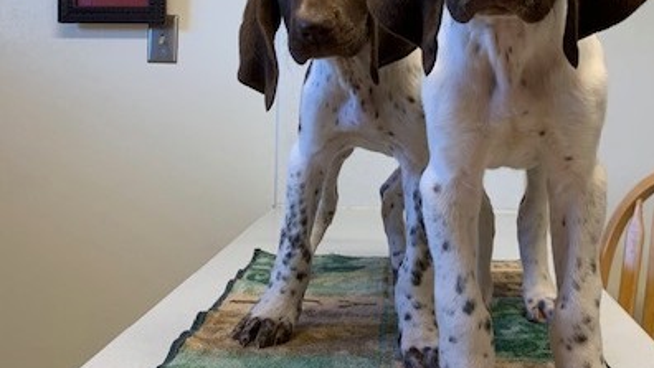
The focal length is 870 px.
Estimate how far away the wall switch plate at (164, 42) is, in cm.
258.6
